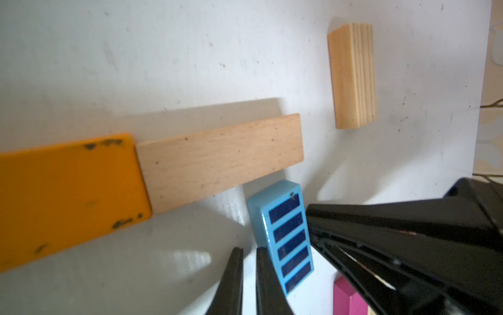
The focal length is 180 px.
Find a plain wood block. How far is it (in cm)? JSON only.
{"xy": [192, 166], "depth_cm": 6.7}
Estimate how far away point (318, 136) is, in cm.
11.7
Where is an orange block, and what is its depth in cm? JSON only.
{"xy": [74, 193], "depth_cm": 5.2}
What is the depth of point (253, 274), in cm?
10.2
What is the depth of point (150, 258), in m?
0.074
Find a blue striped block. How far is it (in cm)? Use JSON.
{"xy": [276, 209], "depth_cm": 8.8}
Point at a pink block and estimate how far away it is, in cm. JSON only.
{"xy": [350, 304], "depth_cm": 13.5}
